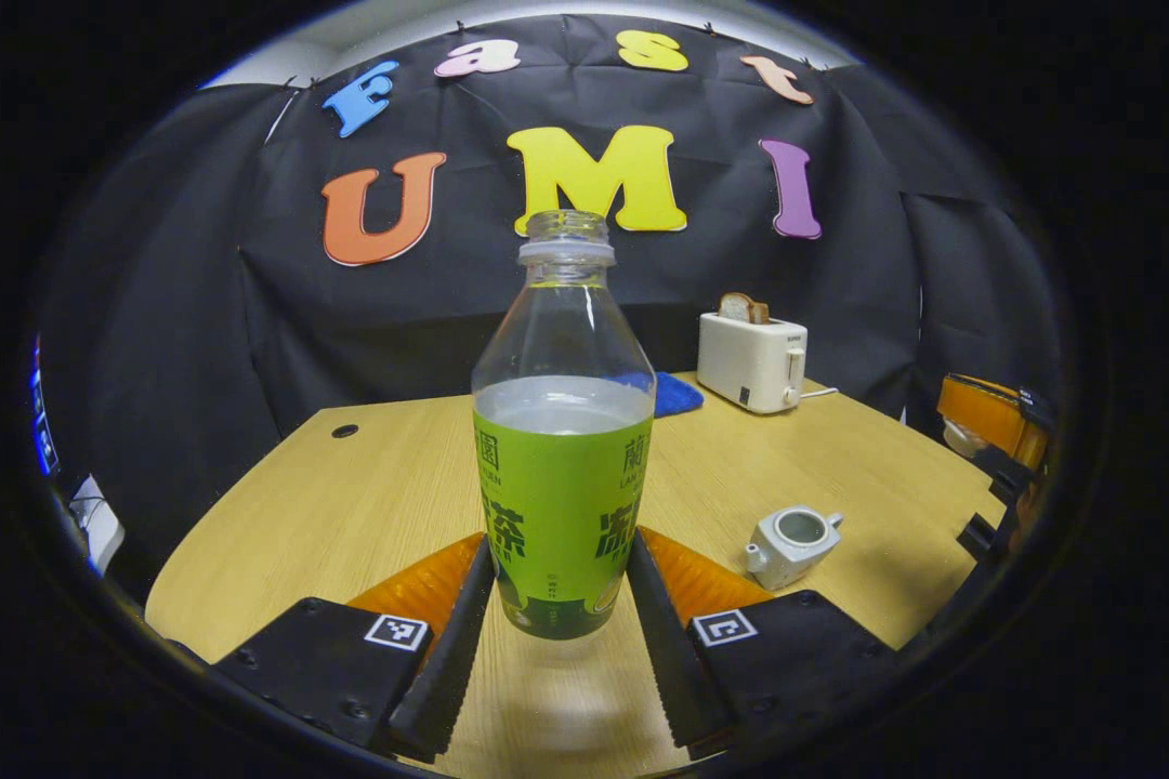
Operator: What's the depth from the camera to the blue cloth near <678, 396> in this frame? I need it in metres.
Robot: About 0.534 m from the camera.
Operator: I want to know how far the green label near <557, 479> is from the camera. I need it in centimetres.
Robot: I'd estimate 9.1 cm.
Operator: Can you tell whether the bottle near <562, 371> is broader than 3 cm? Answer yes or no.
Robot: Yes
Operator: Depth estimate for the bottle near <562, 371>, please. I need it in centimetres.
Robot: I'd estimate 9.0 cm.
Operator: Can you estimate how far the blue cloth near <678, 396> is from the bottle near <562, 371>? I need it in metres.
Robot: roughly 0.486 m
